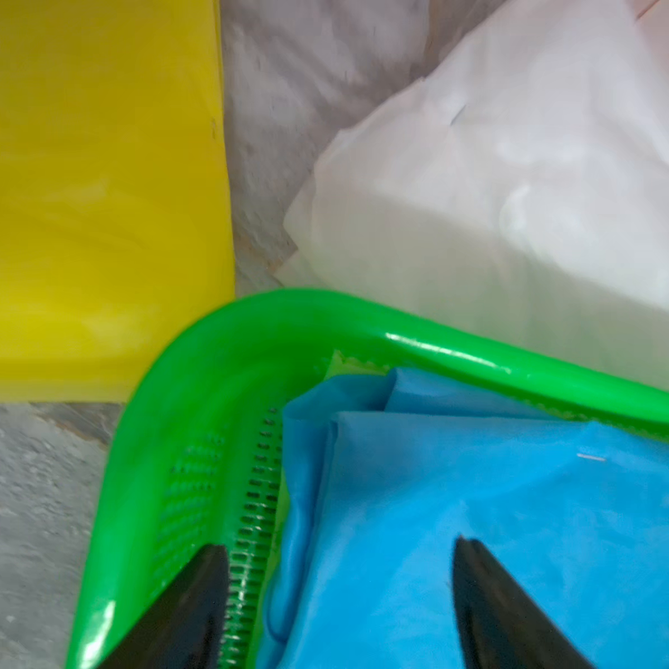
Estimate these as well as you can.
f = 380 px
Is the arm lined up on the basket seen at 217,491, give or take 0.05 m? no
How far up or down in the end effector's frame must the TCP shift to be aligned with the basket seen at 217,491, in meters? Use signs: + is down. 0.076
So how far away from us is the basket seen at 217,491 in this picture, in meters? 0.207
